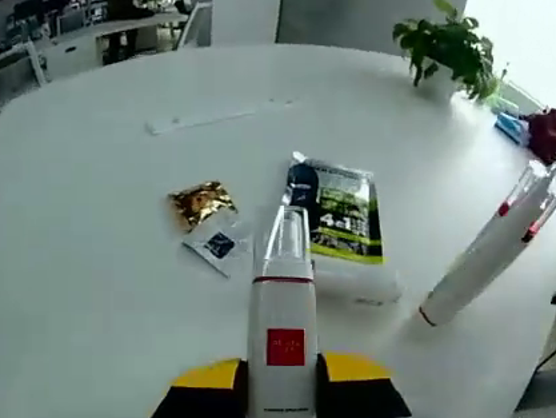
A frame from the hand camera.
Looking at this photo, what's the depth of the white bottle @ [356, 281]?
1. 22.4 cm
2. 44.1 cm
1

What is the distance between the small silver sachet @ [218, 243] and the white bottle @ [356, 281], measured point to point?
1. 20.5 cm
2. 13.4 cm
2

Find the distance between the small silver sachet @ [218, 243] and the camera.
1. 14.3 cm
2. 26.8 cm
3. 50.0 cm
2

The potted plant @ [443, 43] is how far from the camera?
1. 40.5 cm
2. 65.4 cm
2

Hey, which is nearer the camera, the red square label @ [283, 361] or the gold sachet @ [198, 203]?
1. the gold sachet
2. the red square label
2

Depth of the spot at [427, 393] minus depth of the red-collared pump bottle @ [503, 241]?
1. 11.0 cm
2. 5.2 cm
2

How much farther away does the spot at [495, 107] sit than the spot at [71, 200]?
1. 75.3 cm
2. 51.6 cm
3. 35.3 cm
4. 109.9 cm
1

